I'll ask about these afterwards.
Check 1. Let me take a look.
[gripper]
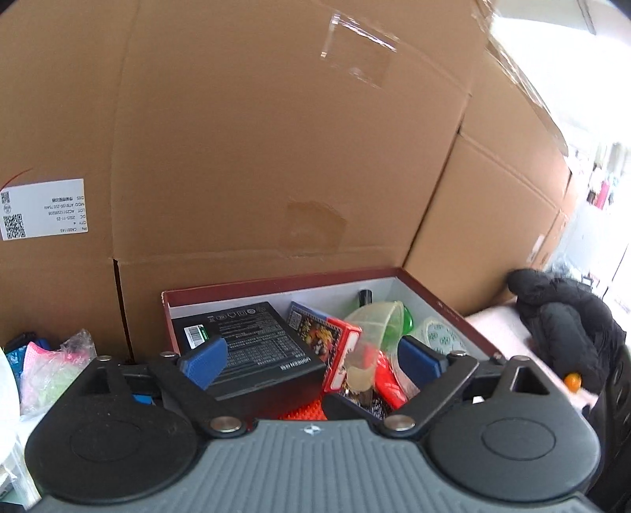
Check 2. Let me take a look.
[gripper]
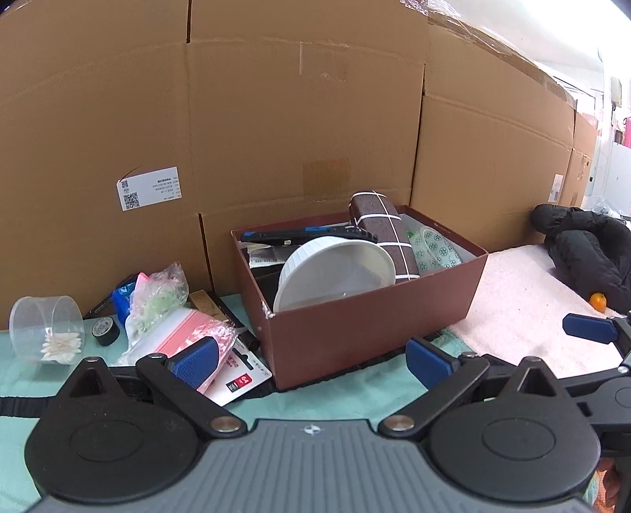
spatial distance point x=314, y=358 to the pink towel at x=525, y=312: 359mm
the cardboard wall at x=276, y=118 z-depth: 321mm
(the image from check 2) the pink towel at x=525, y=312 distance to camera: 379mm
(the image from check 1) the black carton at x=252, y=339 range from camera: 227mm
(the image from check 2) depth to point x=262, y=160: 342mm
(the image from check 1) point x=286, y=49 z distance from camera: 165mm
